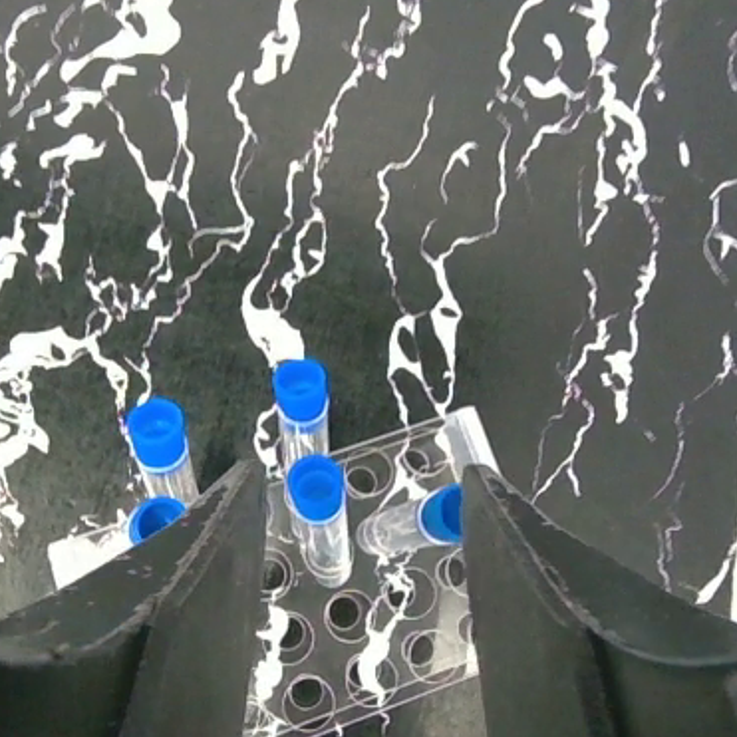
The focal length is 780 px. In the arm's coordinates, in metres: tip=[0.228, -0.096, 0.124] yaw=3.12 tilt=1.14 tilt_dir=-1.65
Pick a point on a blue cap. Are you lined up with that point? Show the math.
Blue cap: at (316, 481)
Going straight down, the gripper lands at: (350, 497)
Offset right in the image ≈ -0.007 m
Offset up in the image ≈ 0.003 m
Image right, in the arm's axes = (cos(yaw), sin(yaw)) = (cos(3.12), sin(3.12)) = (-1.000, 0.022)
Image up, in the arm's axes = (-sin(yaw), cos(yaw)) = (-0.022, -1.000)
Move = offset right * image right + offset up * image up = -0.007 * (-1.000, 0.022) + 0.003 * (-0.022, -1.000) = (0.007, -0.003) m
Target = tip + move = (0.228, -0.096) + (0.007, -0.003) = (0.235, -0.099) m
Distance to move = sqrt(0.007^2 + (-0.003)^2) = 0.008 m
Lined up (within 0.02 m)? 0.008 < 0.02, so yes
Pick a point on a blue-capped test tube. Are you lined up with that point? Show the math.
Blue-capped test tube: at (298, 380)
Going straight down, the gripper lands at: (350, 497)
Offset right in the image ≈ -0.012 m
Offset up in the image ≈ 0.030 m
Image right, in the arm's axes = (cos(yaw), sin(yaw)) = (cos(3.12), sin(3.12)) = (-1.000, 0.022)
Image up, in the arm's axes = (-sin(yaw), cos(yaw)) = (-0.022, -1.000)
Move = offset right * image right + offset up * image up = -0.012 * (-1.000, 0.022) + 0.030 * (-0.022, -1.000) = (0.011, -0.030) m
Target = tip + move = (0.228, -0.096) + (0.011, -0.030) = (0.239, -0.126) m
Distance to move = sqrt(0.011^2 + (-0.030)^2) = 0.032 m
Lined up (within 0.02 m)? 0.032 >= 0.02, so no
